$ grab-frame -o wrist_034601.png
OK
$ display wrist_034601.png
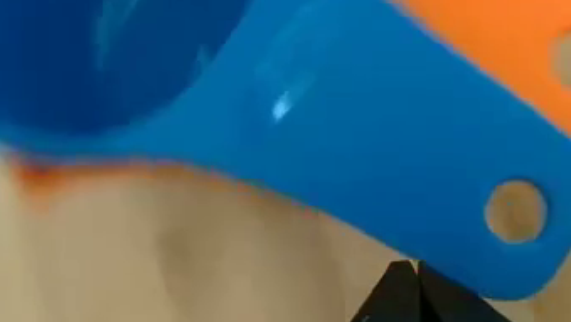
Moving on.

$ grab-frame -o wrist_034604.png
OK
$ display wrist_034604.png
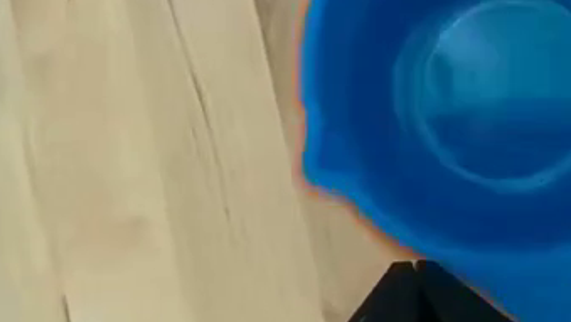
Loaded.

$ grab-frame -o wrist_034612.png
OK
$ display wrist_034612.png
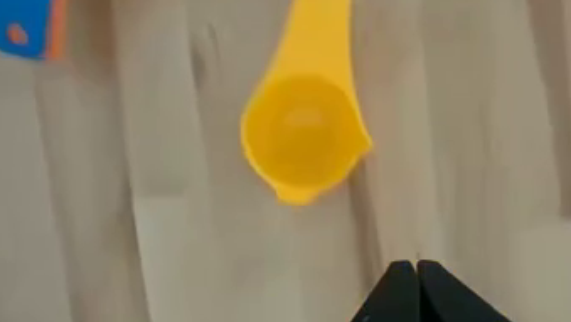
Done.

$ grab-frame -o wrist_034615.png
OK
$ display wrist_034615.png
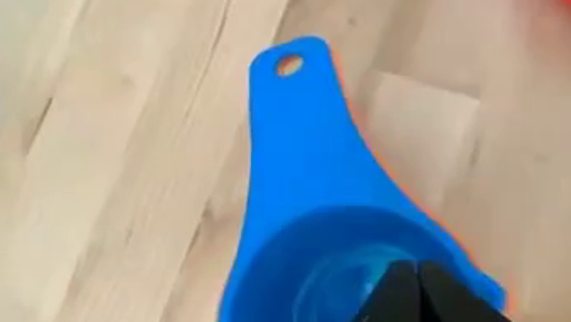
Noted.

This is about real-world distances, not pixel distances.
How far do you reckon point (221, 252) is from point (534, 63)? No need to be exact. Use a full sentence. The estimated distance from point (534, 63) to point (221, 252) is 149 mm.
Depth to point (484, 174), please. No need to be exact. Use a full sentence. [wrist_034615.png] Point (484, 174) has a depth from the camera of 205 mm.
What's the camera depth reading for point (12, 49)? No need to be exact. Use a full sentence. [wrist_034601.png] Point (12, 49) lies at roughly 133 mm from the camera.
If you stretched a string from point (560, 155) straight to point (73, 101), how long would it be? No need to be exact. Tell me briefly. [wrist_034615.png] Straight-line distance, point (560, 155) to point (73, 101): 216 mm.
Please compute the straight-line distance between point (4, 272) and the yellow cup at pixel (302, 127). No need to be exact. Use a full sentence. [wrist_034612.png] The actual distance between point (4, 272) and the yellow cup at pixel (302, 127) is close to 198 mm.
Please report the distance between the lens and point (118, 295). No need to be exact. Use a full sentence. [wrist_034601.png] Point (118, 295) sits 166 mm from the camera.
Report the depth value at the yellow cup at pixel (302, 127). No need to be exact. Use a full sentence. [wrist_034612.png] The z-distance from the camera to the yellow cup at pixel (302, 127) is 316 mm.
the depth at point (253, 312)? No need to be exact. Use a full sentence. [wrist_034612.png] The depth of point (253, 312) is 342 mm.
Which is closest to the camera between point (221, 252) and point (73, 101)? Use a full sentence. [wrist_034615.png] Between point (221, 252) and point (73, 101), the one that comes first in depth is point (221, 252).
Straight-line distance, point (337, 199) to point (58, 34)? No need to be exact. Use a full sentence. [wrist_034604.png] The direct distance between point (337, 199) and point (58, 34) works out to 119 mm.
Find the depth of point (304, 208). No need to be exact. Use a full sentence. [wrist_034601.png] From the lens, point (304, 208) is about 147 mm away.
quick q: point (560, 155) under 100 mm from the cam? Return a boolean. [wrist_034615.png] False
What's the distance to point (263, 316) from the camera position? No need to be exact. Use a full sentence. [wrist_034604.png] The depth at point (263, 316) is 176 mm.
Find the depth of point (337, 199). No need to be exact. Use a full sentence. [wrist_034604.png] The z-distance from the camera to point (337, 199) is 170 mm.
